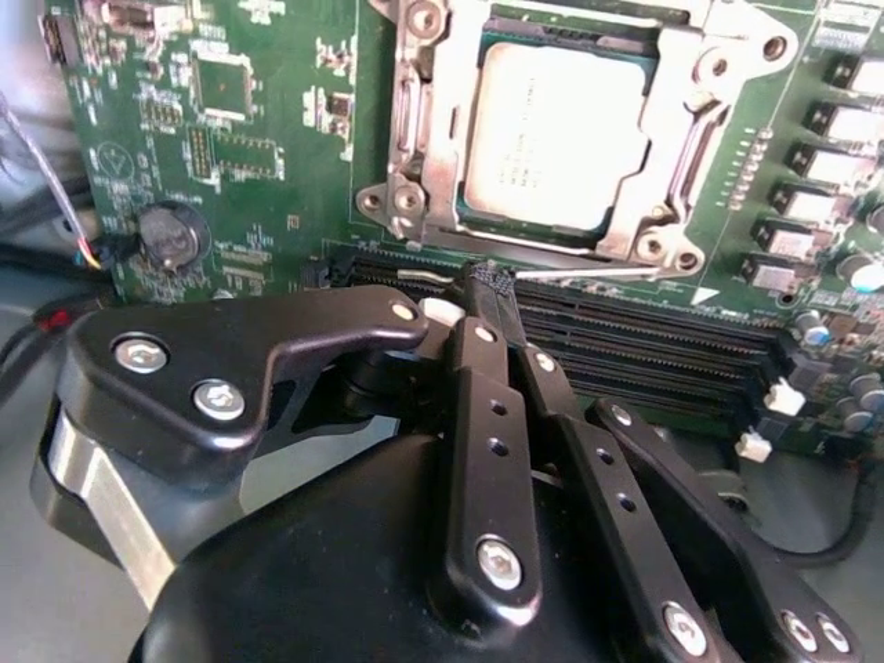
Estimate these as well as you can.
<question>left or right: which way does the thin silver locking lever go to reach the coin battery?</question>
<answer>left</answer>
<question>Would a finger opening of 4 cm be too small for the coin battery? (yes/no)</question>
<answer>No</answer>
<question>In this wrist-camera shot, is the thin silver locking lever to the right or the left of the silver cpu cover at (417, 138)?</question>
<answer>right</answer>
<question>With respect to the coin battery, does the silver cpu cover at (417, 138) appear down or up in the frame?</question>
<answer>up</answer>
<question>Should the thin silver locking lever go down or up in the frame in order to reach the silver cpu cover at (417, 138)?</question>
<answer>up</answer>
